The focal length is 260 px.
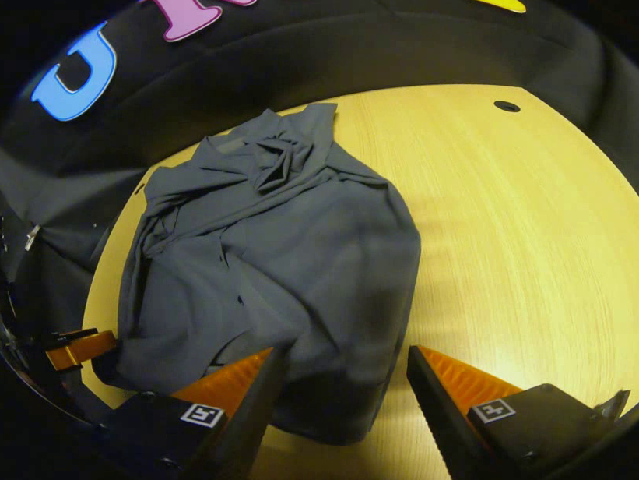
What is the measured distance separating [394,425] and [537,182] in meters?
0.34

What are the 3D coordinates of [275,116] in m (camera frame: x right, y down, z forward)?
(-0.104, -0.316, 0.499)

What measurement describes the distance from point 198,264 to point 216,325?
0.10 meters

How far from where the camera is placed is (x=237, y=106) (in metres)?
0.49

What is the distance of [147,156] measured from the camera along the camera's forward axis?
596 mm

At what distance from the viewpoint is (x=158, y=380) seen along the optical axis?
0.21 meters

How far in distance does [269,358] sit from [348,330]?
0.09 meters

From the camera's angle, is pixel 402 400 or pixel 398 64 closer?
pixel 402 400

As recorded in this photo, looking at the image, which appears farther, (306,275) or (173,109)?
(173,109)

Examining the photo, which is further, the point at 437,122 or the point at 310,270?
the point at 437,122

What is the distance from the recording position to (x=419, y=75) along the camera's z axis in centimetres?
40.9

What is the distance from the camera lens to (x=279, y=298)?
9.06 inches

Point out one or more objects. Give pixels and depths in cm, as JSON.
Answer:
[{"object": "table", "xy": [542, 233], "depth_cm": 18.4}, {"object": "shirt", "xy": [270, 248], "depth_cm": 29.4}]

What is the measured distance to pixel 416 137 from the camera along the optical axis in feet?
1.09

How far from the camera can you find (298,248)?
0.28 m

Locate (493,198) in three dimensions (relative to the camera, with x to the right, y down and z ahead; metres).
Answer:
(0.196, -0.056, 0.231)

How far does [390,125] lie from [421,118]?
0.06 meters

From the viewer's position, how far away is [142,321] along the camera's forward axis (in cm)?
28.5
